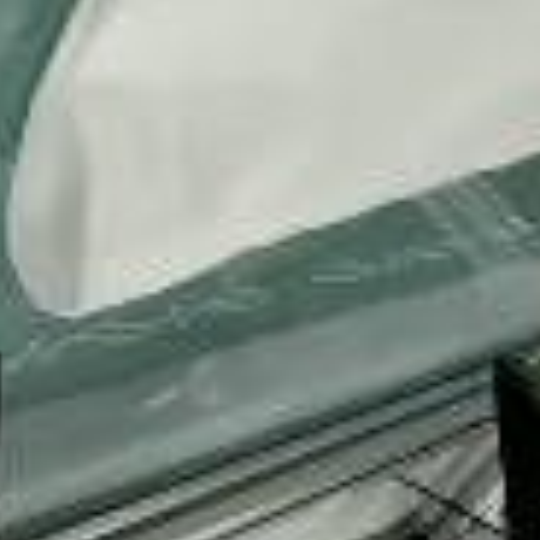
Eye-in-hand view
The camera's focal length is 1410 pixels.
**Which is the far one, the point at (73, 507) or the point at (355, 179)?**
point at (73, 507)

**I'd like to know the distance between the point at (355, 179) and the point at (425, 26). Answer in centimetres.**
4.3

**depth of the point at (425, 26)
Answer in centimetres.**
26.7

**what depth is the point at (2, 20) at
Answer in centimetres.**
19.7

**In three-dimensional space, how far apart are the point at (179, 44) and the point at (366, 525) (centimetres)?**
33.2

